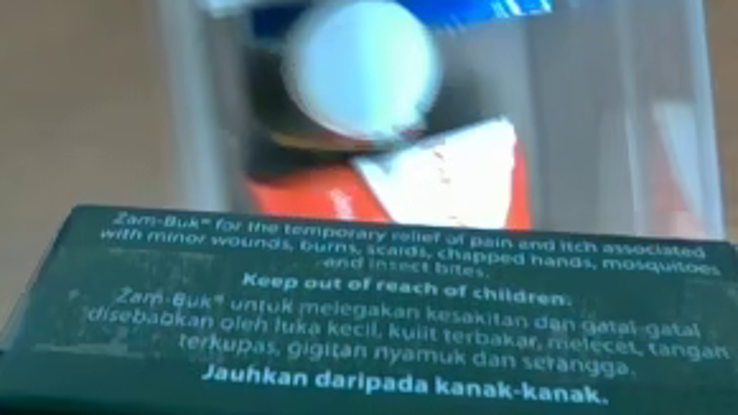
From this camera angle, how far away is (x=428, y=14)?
0.263m

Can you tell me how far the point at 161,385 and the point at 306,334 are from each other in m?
0.011

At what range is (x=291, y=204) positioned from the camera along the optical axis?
26.1cm

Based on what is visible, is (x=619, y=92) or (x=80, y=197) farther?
(x=619, y=92)

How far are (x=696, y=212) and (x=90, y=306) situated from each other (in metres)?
0.291

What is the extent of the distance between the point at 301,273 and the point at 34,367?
0.022m

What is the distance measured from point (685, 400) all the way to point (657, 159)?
0.268m

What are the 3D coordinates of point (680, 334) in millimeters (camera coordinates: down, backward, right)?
(10, -67, 25)

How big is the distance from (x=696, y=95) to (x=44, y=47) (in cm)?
23.6

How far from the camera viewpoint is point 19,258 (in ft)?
0.912

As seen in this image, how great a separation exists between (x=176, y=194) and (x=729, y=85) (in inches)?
8.27

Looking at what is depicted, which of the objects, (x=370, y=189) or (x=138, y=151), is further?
(x=138, y=151)

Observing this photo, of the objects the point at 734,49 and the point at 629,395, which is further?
the point at 734,49

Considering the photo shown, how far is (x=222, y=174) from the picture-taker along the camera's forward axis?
287 mm

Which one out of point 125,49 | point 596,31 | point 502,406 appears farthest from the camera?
point 596,31

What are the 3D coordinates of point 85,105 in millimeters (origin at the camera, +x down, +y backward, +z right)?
(-35, -277, -96)

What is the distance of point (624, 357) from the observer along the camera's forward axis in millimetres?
64

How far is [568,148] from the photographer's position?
0.306 m

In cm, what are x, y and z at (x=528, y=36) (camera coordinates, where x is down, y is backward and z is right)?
(-6.2, -29.9, 5.8)

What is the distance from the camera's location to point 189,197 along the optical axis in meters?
0.285

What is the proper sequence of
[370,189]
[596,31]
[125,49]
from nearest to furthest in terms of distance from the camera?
[370,189] → [125,49] → [596,31]

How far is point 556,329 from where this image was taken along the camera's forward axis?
0.066 meters

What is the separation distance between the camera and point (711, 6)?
1.020 feet
